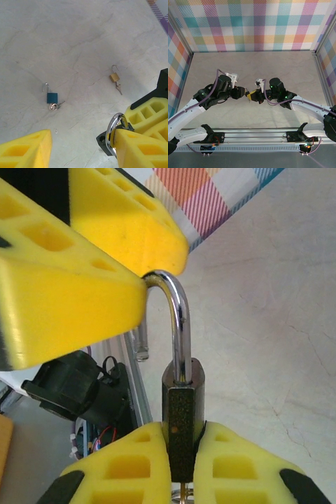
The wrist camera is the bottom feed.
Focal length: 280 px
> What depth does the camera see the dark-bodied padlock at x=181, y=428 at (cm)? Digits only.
7.3
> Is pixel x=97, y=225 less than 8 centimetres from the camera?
nope
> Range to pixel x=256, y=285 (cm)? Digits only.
41.8
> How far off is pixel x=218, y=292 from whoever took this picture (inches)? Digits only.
18.5
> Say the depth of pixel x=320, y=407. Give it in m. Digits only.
0.263
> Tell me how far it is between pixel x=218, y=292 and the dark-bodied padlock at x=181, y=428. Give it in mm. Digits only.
417
